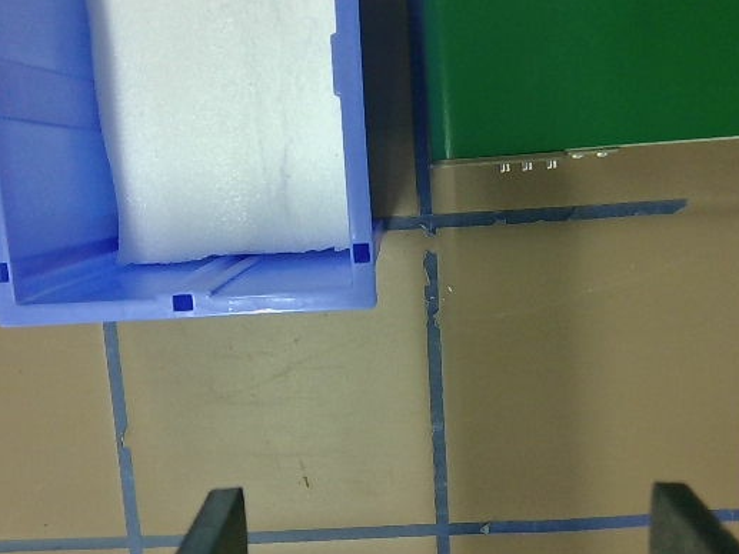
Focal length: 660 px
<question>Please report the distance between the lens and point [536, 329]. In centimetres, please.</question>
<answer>Depth: 48.1 cm.</answer>
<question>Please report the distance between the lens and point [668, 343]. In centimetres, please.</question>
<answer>Depth: 47.8 cm.</answer>
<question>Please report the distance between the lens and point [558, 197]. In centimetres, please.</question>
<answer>Depth: 46.3 cm.</answer>
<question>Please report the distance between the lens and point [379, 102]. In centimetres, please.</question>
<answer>Depth: 45.8 cm.</answer>
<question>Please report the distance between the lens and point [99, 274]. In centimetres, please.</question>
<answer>Depth: 42.2 cm.</answer>
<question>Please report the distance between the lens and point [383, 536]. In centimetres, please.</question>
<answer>Depth: 51.7 cm.</answer>
